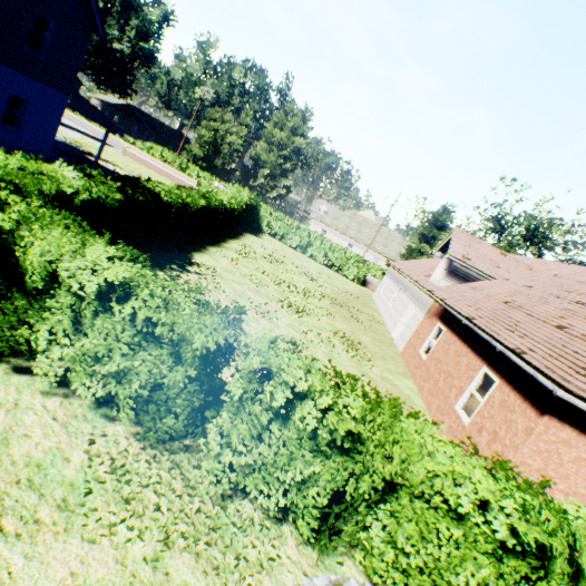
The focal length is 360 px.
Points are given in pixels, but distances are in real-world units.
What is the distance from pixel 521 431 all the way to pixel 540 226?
4996 centimetres

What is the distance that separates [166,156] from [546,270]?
50688 millimetres

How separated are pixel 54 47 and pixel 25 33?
146cm

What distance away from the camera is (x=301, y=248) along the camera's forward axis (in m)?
35.7

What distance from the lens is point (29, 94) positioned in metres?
15.2

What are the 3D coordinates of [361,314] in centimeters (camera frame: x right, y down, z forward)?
(430, 134, 2290)

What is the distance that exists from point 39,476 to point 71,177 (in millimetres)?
7178

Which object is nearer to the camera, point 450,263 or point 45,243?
point 45,243

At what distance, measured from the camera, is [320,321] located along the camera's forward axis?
16552 millimetres

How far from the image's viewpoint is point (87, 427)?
16.7 ft

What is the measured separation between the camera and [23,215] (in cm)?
518

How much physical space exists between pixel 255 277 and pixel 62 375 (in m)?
12.5

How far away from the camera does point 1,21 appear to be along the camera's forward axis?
12.7 meters

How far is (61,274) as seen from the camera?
4.97 m

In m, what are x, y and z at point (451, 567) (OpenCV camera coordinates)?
(2.11, 3.66, 5.01)

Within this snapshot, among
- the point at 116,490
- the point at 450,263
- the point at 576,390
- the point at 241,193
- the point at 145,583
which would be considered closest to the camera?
the point at 145,583

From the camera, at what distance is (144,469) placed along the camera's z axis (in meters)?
4.98

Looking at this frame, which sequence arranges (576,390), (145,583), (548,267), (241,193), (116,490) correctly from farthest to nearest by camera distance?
(241,193) → (548,267) → (576,390) → (116,490) → (145,583)

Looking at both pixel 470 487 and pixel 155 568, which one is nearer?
pixel 155 568

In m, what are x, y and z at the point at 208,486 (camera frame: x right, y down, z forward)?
(-1.24, 2.80, 5.26)

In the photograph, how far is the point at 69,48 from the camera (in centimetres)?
1576

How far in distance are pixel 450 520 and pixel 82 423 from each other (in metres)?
5.24

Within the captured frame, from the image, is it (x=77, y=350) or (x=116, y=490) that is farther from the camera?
(x=77, y=350)
